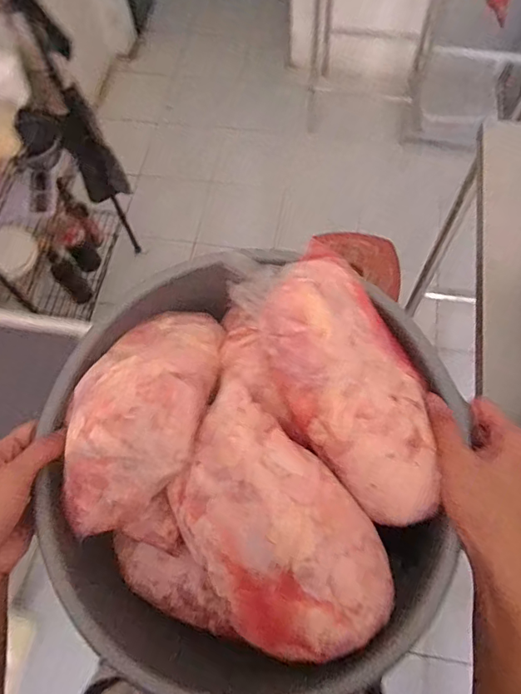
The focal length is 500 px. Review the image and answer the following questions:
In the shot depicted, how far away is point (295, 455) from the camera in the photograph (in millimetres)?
363

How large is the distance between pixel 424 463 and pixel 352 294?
0.500 ft

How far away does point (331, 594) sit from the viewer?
357 mm

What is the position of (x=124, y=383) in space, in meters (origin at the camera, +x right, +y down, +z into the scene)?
(-0.108, 0.029, 0.399)

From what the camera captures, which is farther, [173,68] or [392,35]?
[173,68]

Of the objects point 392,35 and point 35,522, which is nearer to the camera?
point 35,522

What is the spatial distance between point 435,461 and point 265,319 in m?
0.174

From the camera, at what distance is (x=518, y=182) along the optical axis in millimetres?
981

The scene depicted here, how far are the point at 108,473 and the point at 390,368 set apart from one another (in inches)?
9.54

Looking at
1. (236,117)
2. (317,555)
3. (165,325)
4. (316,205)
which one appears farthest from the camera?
(236,117)

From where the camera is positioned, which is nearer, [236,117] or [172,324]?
[172,324]

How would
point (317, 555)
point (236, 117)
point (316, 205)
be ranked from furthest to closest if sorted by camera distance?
point (236, 117), point (316, 205), point (317, 555)

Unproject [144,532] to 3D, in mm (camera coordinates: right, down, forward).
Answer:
(-99, 159, 430)

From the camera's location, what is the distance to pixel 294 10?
1.975m

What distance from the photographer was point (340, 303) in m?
0.412

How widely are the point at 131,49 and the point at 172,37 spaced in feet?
0.652

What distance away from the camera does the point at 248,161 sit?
200.0 centimetres

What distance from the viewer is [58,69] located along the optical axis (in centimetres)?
122.1

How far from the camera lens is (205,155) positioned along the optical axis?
2.060m

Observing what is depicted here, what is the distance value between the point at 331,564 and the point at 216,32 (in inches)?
98.30

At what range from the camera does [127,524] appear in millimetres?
430

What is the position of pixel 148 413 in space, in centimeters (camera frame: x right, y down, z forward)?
(-8.5, 5.1, 38.2)

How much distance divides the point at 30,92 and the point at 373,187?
4.049ft
